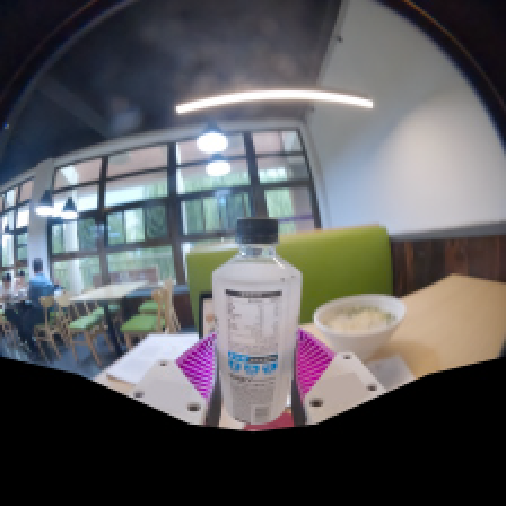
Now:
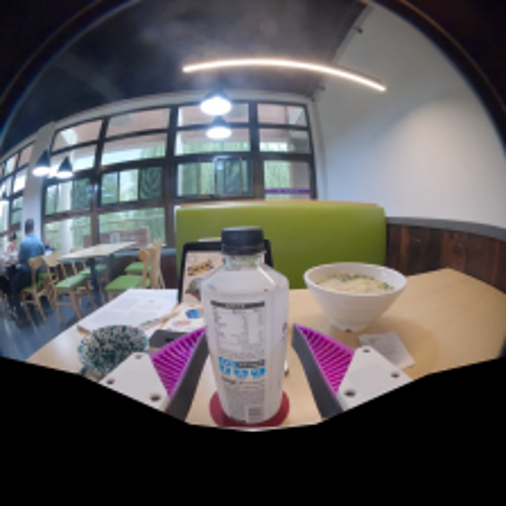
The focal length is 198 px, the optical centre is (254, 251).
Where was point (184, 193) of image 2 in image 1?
[189, 230]
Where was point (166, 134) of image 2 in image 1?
[166, 172]
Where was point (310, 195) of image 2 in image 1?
[314, 221]
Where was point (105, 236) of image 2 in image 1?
[114, 275]
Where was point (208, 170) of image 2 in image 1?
[211, 205]
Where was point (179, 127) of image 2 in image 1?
[178, 164]
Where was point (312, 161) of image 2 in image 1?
[312, 186]
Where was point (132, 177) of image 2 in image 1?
[136, 216]
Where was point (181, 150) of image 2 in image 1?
[183, 187]
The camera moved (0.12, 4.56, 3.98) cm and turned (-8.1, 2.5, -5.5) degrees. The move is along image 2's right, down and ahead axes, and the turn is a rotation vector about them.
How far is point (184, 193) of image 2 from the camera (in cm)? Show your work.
In image 1: (189, 230)
Lens distortion: too large to triangulate
Depth ≈ 262.0 cm
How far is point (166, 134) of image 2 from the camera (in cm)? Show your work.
In image 1: (166, 172)
Lens distortion: too large to triangulate
Depth ≈ 235.8 cm
